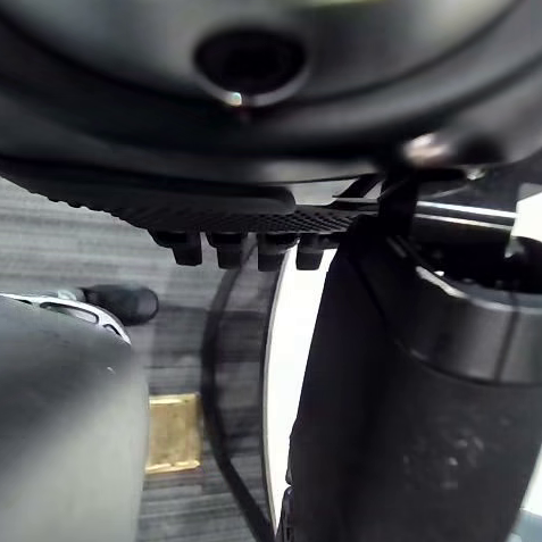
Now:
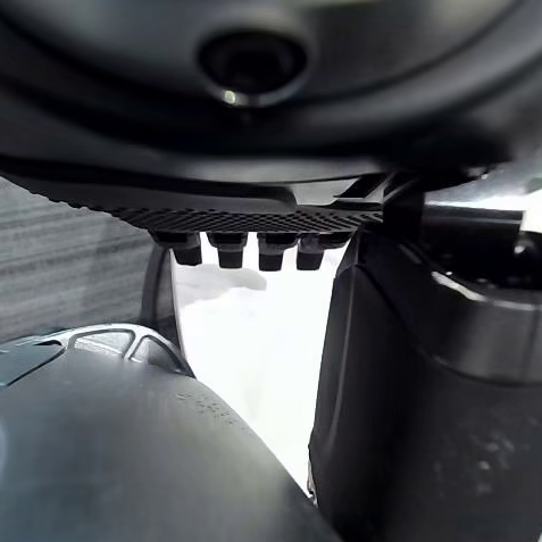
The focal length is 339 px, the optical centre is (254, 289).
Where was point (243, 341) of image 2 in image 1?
hidden
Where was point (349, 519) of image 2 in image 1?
on the gripper
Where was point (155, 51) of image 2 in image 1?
on the gripper
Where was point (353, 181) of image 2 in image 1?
on the gripper
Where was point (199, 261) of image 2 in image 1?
on the gripper
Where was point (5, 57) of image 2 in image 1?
on the gripper
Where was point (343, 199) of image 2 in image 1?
on the gripper
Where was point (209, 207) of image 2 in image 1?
on the gripper
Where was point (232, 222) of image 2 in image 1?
on the gripper
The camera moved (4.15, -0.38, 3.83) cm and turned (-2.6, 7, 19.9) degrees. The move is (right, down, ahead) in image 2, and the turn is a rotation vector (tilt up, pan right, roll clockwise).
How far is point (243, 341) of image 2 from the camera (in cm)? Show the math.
Match in image 1: hidden, so can't triangulate
Depth ≈ 21.6 cm
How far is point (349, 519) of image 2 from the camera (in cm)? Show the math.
Match in image 1: it moves with the camera, so can't triangulate
Depth ≈ 6.1 cm
